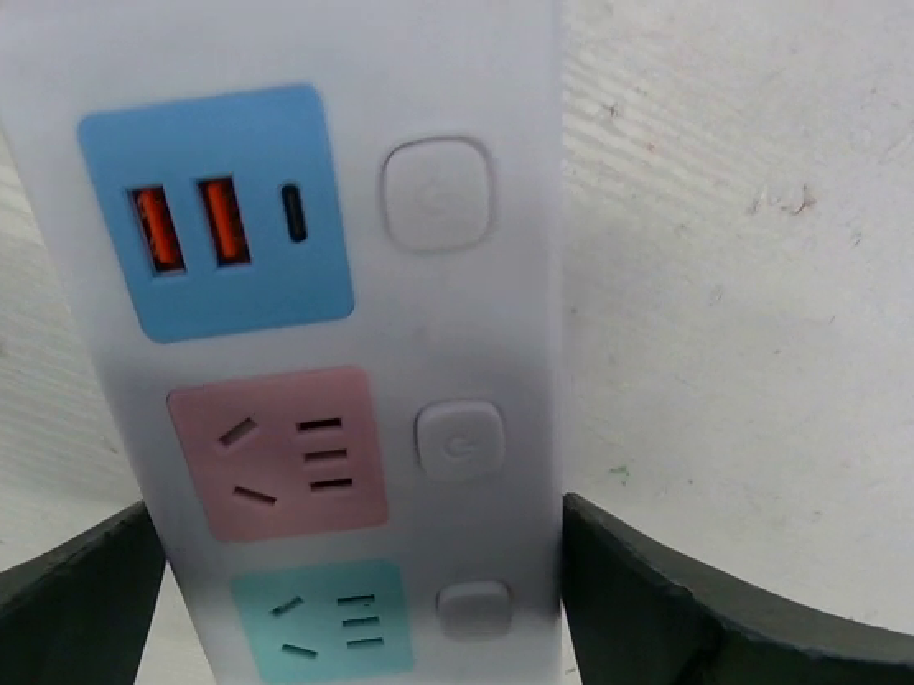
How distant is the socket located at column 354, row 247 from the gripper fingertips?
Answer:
It measures 7.3 cm.
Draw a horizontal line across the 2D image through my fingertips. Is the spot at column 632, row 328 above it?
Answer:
Yes.
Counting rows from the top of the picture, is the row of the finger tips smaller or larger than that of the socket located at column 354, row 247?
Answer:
The row number is larger for the finger tips.
